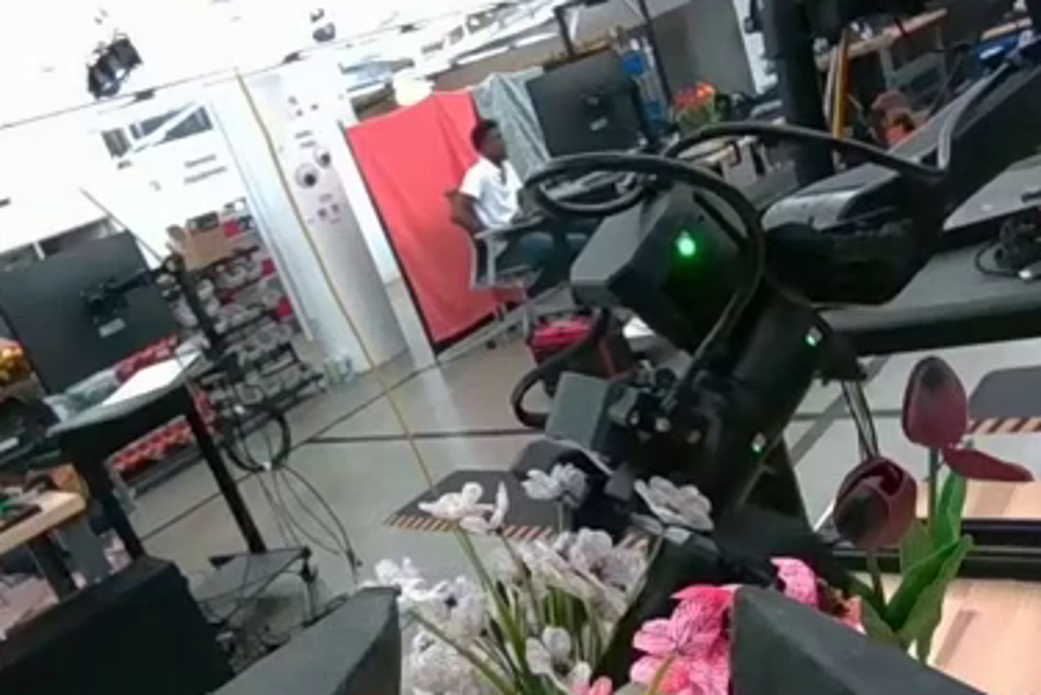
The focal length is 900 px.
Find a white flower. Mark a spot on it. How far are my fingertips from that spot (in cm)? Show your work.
Where the fingertips would meet: at (570, 624), depth ≈ 11.0 cm
White flower: at (679, 505), depth ≈ 38.7 cm
Ahead = object depth - fingertip depth = 38.7 - 11.0 = 27.7 cm
Right of the fingertips ≈ 7.3 cm
Down from the fingertips ≈ -0.3 cm
Straight-line distance = √(ahead² + right² + down²) = √(27.7² + 7.3² + (-0.3)²) = 28.6 cm
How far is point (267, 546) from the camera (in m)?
3.900
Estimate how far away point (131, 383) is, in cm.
323.1
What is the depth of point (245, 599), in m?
3.447
